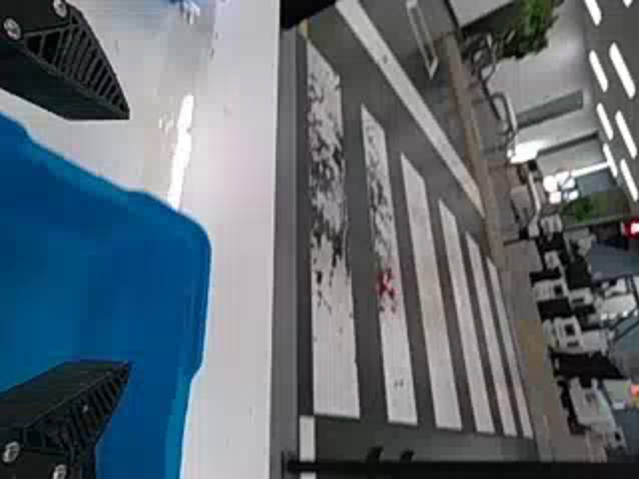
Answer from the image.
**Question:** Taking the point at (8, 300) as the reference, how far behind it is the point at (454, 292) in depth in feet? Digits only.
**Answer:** 12.7

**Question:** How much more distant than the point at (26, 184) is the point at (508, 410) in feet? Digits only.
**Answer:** 14.4

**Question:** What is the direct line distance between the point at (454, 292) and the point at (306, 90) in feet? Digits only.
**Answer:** 8.1

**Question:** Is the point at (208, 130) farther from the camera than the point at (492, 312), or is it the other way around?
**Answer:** point at (492, 312)

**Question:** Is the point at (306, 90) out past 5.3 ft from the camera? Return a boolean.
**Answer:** true

